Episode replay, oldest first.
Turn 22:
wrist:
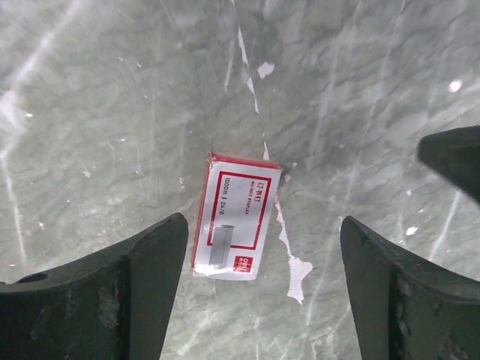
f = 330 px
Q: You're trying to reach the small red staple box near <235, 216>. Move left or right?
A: Should be left.
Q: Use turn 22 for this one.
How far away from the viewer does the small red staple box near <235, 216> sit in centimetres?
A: I'd say 17.3 centimetres.
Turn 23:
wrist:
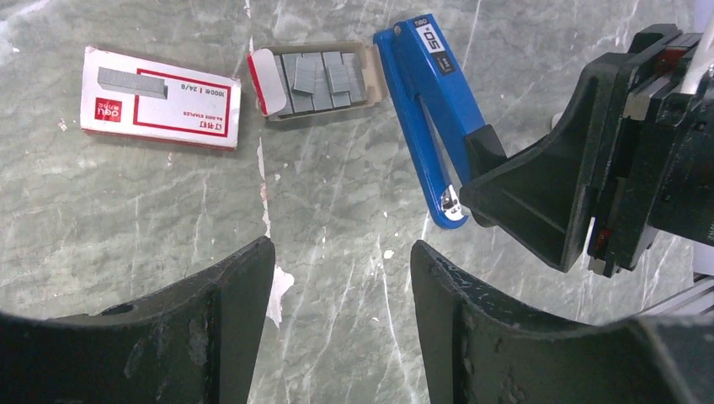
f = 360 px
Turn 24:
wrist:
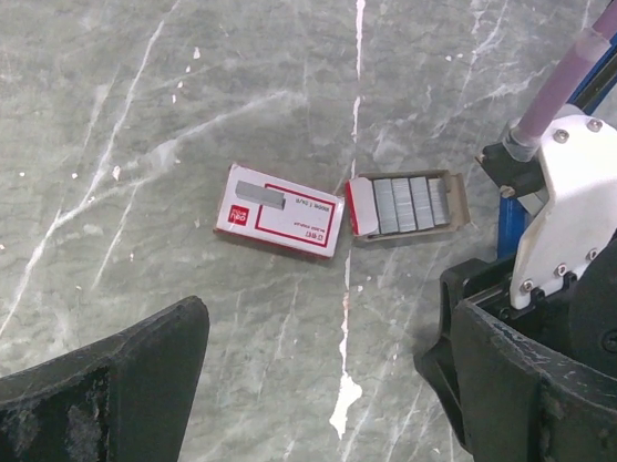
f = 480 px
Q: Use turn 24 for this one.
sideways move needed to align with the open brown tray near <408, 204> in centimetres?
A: Probably 4.5 centimetres right.
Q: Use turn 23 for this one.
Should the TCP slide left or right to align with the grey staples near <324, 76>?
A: I'm going with left.
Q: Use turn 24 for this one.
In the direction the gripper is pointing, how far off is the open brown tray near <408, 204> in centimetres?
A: 14.2 centimetres.
